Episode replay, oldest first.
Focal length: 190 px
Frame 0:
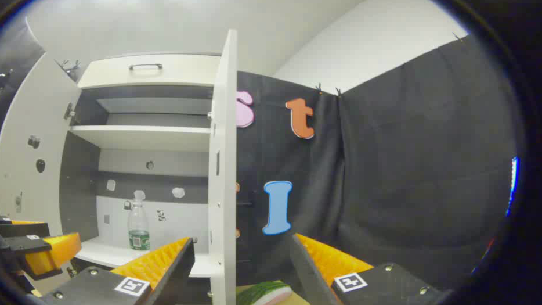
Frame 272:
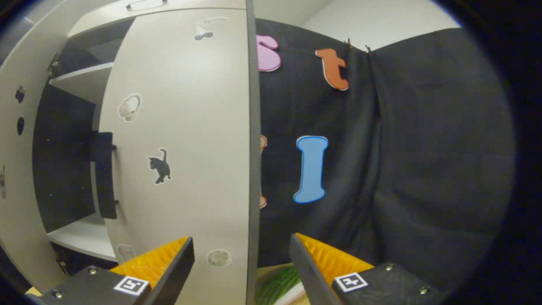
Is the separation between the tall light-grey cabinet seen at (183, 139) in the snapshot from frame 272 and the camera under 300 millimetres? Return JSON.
{"estimate": true}
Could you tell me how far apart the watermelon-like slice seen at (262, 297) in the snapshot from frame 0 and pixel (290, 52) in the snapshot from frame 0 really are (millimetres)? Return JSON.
{"estimate_mm": 2782}
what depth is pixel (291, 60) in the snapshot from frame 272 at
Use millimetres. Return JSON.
{"estimate_mm": 744}
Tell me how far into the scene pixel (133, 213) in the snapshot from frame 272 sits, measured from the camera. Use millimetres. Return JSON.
{"estimate_mm": 212}
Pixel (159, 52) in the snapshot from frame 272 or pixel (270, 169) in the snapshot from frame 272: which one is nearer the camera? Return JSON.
{"estimate": "pixel (159, 52) in the snapshot from frame 272"}
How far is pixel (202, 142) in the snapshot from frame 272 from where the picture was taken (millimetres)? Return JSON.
{"estimate_mm": 258}
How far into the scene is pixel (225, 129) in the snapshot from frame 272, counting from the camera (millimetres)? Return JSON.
{"estimate_mm": 271}
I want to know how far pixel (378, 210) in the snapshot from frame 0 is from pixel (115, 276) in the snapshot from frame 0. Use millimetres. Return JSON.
{"estimate_mm": 1027}
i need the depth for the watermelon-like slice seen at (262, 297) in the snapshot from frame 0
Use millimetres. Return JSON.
{"estimate_mm": 600}
